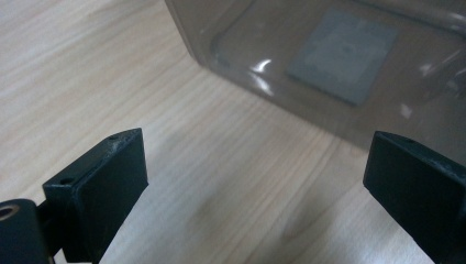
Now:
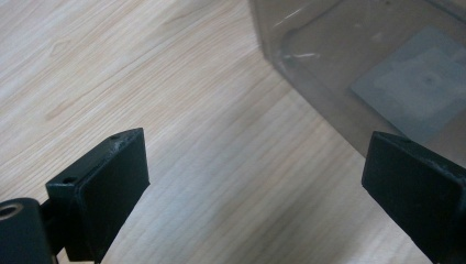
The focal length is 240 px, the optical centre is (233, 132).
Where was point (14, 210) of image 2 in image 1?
on the gripper
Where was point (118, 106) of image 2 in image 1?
[28, 90]
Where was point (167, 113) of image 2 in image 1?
[77, 96]
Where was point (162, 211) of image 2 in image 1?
hidden
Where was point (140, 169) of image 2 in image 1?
on the gripper
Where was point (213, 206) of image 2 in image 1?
hidden
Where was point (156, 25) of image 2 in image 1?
[80, 17]
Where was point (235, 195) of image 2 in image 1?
hidden
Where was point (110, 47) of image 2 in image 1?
[29, 36]
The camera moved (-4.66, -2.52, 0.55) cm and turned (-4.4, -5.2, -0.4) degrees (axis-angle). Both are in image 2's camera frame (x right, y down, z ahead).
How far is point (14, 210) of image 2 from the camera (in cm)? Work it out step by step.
Same point in image 1: it moves with the camera, so can't triangulate
Depth ~ 5.4 cm
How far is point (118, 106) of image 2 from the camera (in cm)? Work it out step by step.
Same point in image 1: (28, 90)
Lens distortion: small
With the camera's turn undone = (28, 90) rotated by (4.4, 5.2, 0.4) degrees = (61, 73)
Disparity in x = 61 - 118 = -57 px
Pixels from centre = 61 - 233 = -172 px
Depth = (focal length * move right - pixels from centre * move ahead) / disparity = (240 * (-4.66) - (-172) * 0.55) / (-57) = (-1118.4 - (-94.6)) / (-57) = -1023.8 / (-57) = 18.0 cm
